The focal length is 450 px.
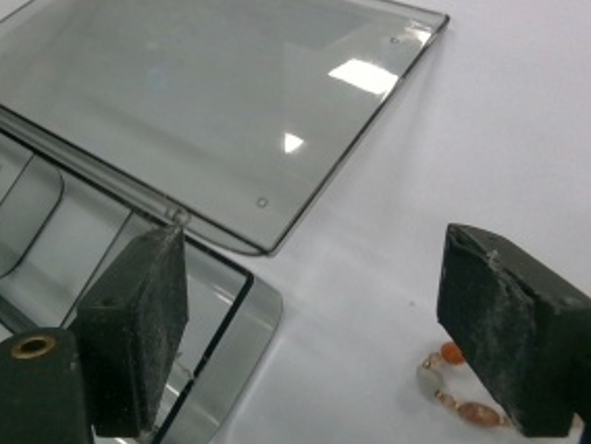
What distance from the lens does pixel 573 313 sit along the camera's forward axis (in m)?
0.064

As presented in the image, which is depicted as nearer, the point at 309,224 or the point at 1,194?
the point at 309,224

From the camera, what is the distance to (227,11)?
0.214m

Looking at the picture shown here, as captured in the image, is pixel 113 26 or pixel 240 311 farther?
pixel 113 26

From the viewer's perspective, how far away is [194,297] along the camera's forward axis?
170 millimetres

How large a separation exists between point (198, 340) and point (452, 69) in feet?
0.458

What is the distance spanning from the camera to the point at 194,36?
214 millimetres

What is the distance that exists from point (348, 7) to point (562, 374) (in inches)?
6.87

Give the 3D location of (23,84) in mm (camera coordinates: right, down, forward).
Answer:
(-143, -72, 233)

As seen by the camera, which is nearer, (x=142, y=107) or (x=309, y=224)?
(x=309, y=224)

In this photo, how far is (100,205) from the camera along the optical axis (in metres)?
0.194

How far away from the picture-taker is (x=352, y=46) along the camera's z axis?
0.190 m

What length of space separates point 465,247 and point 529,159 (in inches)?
3.60

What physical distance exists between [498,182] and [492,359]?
9.5 cm

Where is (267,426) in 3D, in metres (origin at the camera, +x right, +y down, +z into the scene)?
(-0.010, 0.070, 0.152)

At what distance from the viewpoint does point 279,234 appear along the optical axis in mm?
172

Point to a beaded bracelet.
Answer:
[463,384]

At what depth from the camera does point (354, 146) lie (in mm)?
175
